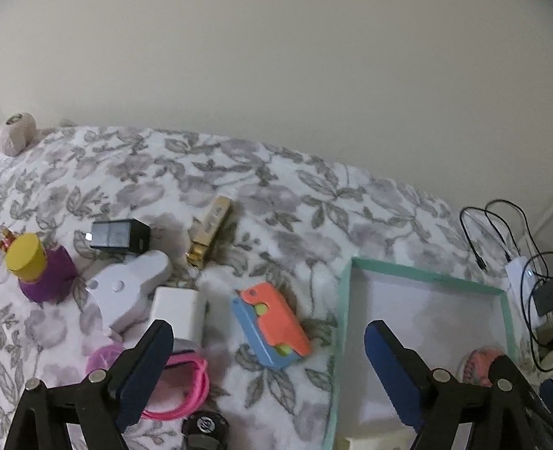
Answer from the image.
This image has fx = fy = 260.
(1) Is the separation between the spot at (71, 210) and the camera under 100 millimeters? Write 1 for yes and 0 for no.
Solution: 0
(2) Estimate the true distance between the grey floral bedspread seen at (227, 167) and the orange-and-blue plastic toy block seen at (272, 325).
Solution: about 217 millimeters
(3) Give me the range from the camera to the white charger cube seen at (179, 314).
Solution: about 172 millimeters
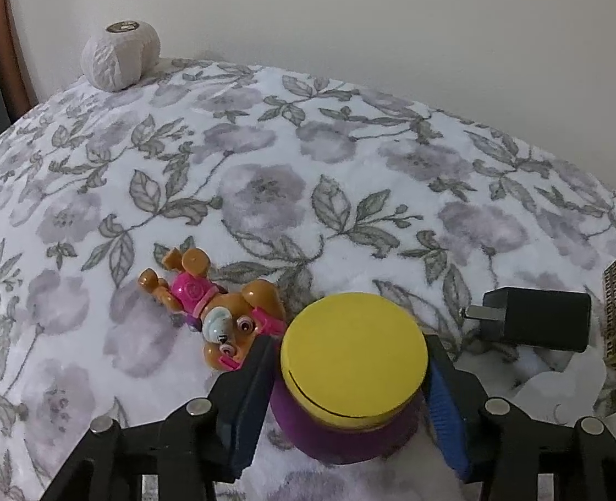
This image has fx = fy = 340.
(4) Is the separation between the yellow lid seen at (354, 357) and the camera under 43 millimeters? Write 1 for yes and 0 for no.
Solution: 0
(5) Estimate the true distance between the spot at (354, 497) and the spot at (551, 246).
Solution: about 206 millimeters
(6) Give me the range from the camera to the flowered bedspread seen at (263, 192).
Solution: about 229 millimeters
